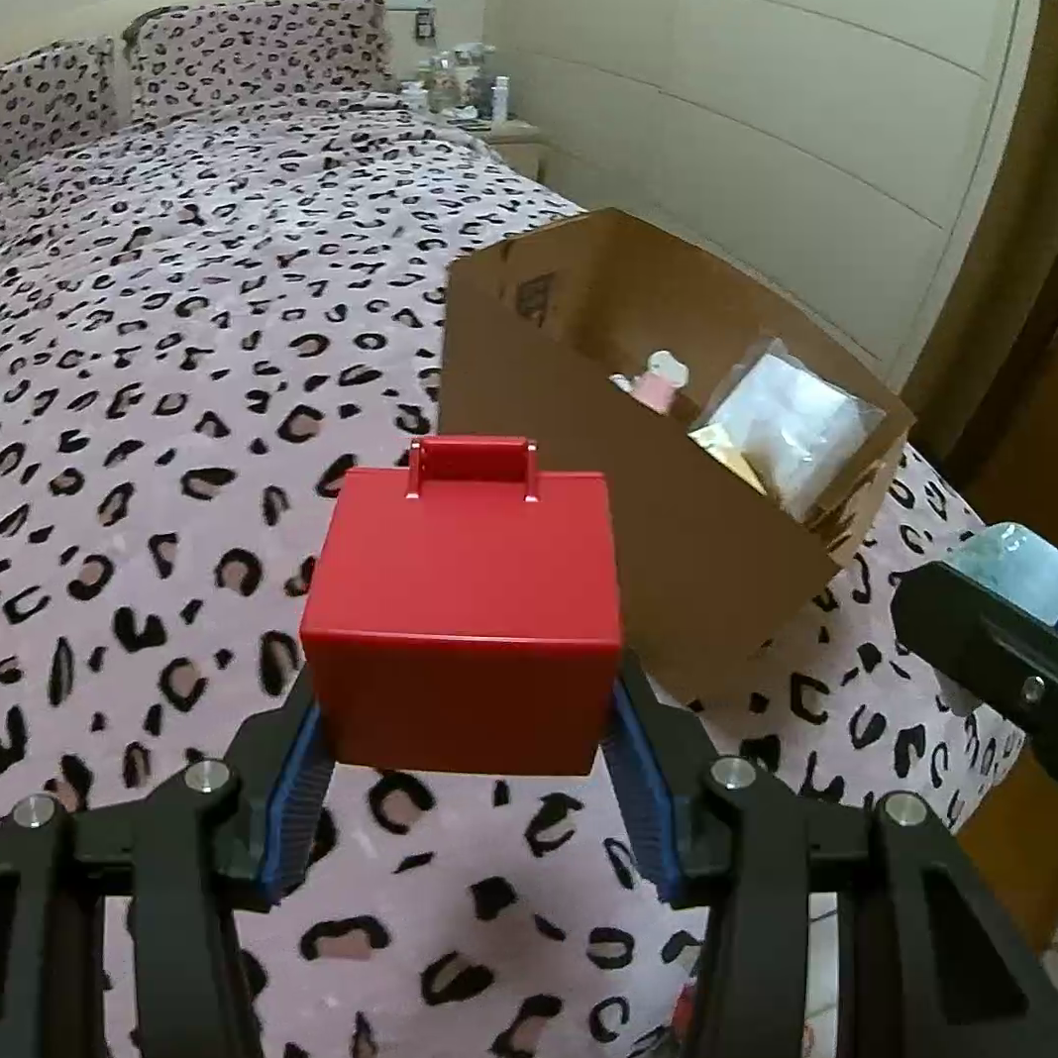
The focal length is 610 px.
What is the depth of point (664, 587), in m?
0.289
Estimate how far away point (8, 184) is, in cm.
98.8
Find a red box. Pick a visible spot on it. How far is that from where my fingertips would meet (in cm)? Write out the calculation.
Where the fingertips would meet: pixel (469, 656), depth ~ 13.1 cm
Red box: pixel (463, 607), depth ~ 8.8 cm
Forward = object depth - fingertip depth = 8.8 - 13.1 = -4.3 cm
Right of the fingertips ~ -0.1 cm
Down from the fingertips ~ -1.9 cm
Distance = sqrt(forward**2 + right**2 + down**2) = sqrt((-4.3)**2 + (-0.1)**2 + (-1.9)**2) = 4.7 cm
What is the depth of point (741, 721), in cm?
32.3
